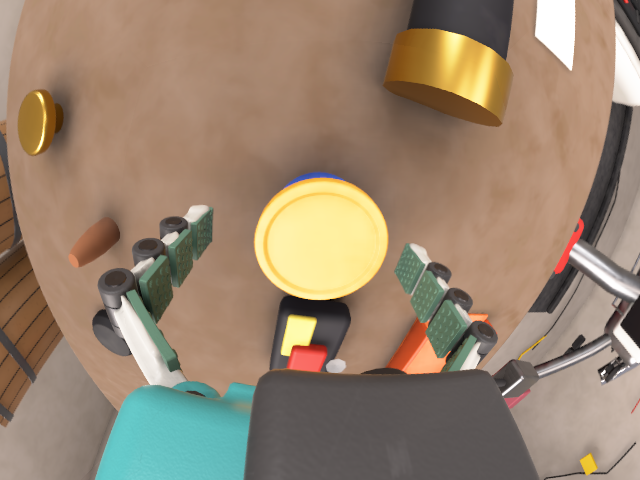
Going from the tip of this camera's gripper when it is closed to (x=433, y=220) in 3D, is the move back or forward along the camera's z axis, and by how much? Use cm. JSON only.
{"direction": "forward", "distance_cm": 3.7}

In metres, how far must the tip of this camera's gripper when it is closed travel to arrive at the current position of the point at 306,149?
0.060

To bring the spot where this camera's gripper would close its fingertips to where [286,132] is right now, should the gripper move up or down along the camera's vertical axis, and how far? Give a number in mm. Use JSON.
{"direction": "up", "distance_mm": 69}

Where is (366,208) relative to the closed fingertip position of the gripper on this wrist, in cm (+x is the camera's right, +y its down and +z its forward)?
(2.9, -1.7, -2.4)

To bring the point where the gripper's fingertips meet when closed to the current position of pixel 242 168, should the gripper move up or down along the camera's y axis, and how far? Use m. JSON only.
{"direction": "up", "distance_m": 0.049}

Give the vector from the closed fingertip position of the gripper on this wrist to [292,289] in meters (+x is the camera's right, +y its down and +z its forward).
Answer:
(-0.010, 0.028, -0.003)

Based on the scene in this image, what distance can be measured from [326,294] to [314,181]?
0.068 meters

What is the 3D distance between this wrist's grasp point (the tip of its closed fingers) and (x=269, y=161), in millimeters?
60

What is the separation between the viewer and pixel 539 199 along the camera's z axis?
182 mm

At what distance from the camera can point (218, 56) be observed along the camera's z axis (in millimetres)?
124

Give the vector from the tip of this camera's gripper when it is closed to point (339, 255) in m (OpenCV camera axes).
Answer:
(0.017, 0.008, -0.010)

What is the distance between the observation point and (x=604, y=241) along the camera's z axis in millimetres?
1229

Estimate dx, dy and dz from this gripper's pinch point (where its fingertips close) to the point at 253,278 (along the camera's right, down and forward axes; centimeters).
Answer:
(-4.8, 3.1, 5.3)

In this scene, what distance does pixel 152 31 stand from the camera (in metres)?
0.107

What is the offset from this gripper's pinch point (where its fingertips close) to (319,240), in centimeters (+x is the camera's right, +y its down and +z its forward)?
(0.6, -0.1, -1.5)

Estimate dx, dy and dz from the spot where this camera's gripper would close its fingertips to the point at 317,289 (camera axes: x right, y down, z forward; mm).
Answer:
(5, 28, 0)

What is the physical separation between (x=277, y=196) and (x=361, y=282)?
69mm

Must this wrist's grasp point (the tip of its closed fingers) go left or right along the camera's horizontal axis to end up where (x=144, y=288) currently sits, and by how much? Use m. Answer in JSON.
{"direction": "left", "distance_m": 0.055}

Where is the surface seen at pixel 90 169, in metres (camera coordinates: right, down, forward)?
(-0.192, -0.059, 0.147)

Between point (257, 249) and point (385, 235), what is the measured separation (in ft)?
0.224
